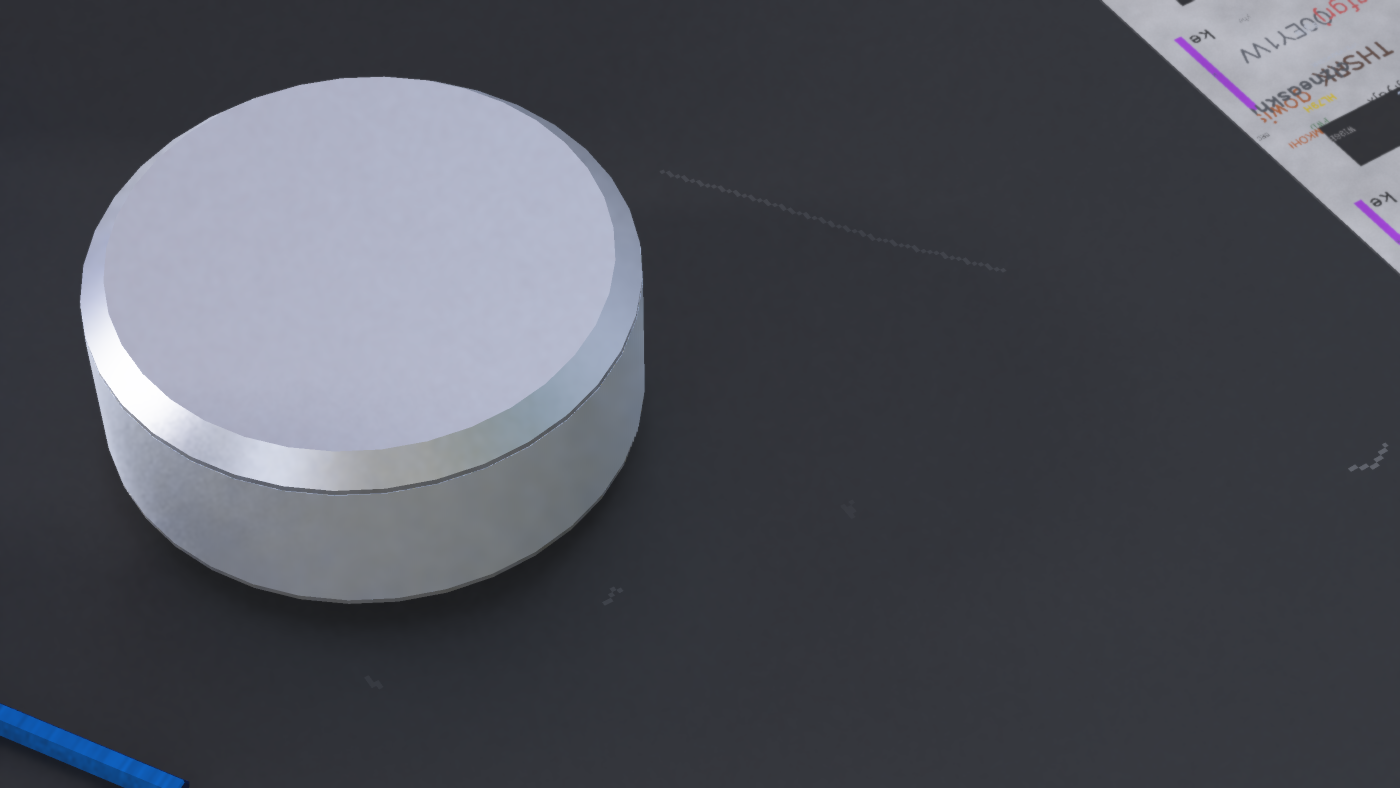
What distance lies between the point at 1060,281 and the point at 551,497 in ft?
0.332

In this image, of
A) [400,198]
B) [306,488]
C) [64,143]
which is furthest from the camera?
[64,143]

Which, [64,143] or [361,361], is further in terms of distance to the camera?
[64,143]

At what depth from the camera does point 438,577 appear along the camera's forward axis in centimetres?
47.3

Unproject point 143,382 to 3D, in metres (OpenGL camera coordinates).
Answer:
(-0.081, 0.002, -0.463)

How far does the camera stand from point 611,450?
484 millimetres

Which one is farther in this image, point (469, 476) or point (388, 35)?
point (388, 35)

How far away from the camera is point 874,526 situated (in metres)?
0.490

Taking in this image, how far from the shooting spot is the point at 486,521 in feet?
1.535

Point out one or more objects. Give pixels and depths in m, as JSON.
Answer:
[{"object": "can", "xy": [367, 338], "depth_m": 0.468}]

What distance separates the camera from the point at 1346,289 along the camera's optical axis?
52.3 cm

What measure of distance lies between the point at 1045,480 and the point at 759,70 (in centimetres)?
10.2

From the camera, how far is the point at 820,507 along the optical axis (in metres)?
0.493

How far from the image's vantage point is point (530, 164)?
0.492 metres

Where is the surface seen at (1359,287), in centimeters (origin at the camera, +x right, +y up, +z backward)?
(10.9, 1.8, -52.3)

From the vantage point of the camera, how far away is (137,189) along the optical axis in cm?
48.8

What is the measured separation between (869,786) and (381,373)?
0.305 feet

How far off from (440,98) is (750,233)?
0.199 ft
